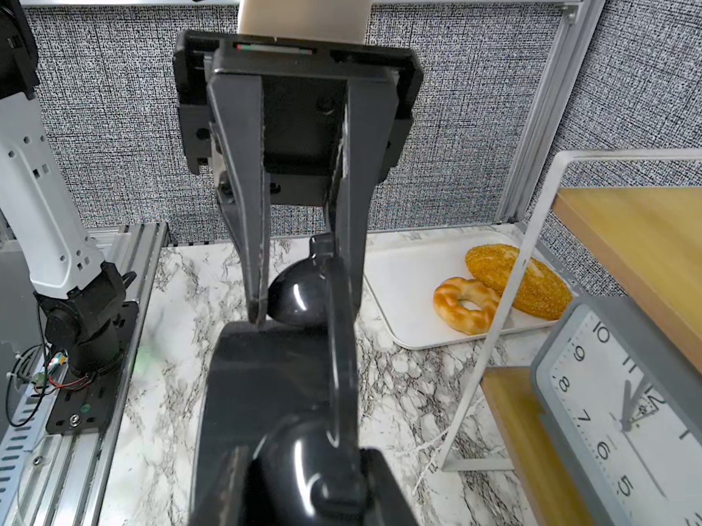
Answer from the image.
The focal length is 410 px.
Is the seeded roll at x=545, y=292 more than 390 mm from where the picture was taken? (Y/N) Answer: Y.
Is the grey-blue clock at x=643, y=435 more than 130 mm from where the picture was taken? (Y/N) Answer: Y.
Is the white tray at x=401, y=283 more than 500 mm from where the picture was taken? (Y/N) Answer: Y.
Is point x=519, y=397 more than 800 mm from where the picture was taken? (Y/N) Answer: N.
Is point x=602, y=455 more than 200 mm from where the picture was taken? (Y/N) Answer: Y.
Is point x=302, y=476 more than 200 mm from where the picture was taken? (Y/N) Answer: N.
